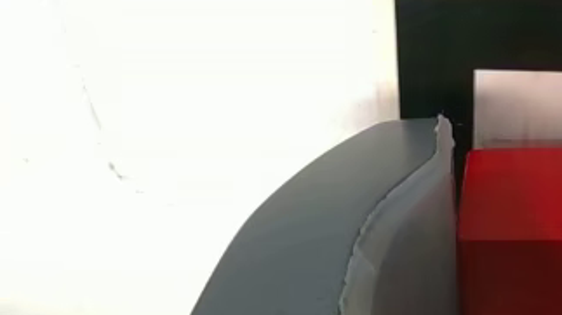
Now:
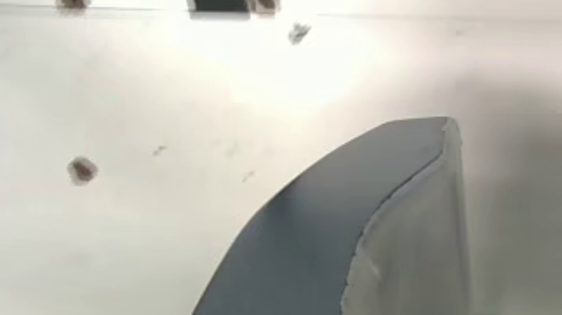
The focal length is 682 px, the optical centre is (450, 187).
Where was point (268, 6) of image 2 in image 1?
out of view
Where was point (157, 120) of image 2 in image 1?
out of view
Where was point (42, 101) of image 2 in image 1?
out of view
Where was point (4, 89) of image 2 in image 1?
out of view
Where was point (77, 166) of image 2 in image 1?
out of view
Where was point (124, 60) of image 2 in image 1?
out of view
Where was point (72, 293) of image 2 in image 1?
out of view
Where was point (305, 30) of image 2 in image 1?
out of view
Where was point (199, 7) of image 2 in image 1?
out of view
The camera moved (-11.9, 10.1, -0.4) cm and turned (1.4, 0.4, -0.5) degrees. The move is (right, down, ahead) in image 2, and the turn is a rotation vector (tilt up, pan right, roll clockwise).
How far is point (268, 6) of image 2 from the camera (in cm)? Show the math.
Same point in image 1: out of view, so can't triangulate
Estimated depth ≈ 21.7 cm
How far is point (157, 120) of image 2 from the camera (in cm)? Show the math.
Same point in image 1: out of view, so can't triangulate
Estimated depth ≈ 24.1 cm
